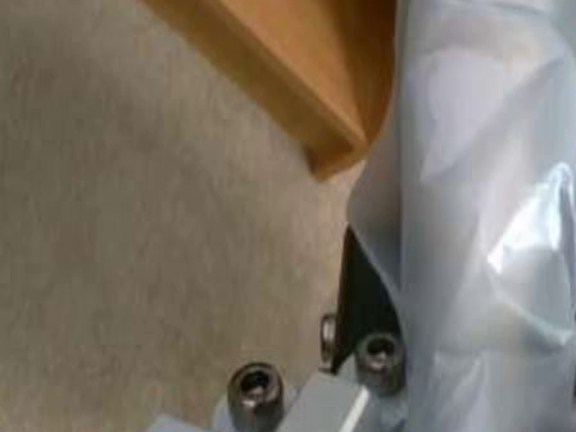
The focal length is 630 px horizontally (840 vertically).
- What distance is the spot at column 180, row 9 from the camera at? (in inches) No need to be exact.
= 19
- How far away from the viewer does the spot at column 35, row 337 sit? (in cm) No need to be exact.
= 40
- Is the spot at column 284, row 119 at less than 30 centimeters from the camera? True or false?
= false
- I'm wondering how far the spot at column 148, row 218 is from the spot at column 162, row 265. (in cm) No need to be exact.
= 3
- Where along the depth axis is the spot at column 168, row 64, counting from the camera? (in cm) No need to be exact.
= 48
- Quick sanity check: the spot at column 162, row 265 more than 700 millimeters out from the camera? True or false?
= false
